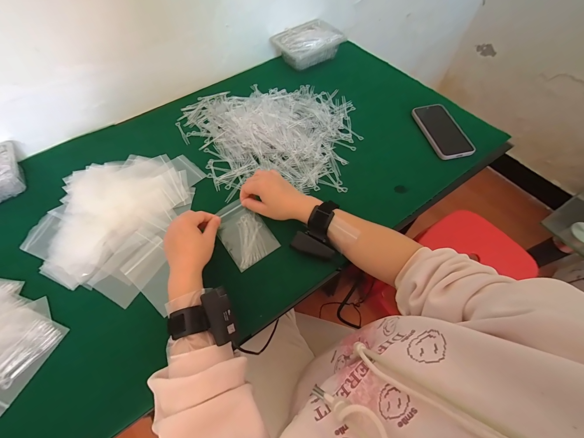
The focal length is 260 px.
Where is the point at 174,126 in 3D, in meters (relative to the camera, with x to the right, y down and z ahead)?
(-0.284, -0.222, 0.628)

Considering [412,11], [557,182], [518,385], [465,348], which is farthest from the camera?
[557,182]

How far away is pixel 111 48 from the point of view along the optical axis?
56.3 cm

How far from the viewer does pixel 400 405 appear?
23.7 cm

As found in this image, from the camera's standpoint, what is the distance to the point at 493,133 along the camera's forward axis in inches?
22.76

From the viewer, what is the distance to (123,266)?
17.43 inches

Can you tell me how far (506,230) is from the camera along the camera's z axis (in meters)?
1.36

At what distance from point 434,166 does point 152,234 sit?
0.58m

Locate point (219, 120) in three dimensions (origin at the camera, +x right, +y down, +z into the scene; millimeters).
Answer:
(-171, -230, 611)

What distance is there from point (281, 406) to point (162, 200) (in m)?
0.43

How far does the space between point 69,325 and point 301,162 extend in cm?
48.2

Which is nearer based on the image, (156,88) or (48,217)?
(48,217)

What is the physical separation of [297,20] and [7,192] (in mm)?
804

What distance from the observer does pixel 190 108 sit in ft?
2.15

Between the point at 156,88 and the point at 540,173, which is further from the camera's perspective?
the point at 540,173

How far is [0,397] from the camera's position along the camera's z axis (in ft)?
1.16

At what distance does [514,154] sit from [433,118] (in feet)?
3.45

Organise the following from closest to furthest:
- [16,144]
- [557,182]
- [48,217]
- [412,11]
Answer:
1. [48,217]
2. [16,144]
3. [412,11]
4. [557,182]

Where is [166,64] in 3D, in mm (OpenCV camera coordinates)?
(-305, -376, 634)

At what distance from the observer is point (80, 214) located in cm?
47.4

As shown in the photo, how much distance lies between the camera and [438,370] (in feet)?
0.78

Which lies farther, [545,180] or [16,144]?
[545,180]

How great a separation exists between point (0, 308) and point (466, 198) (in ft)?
5.64
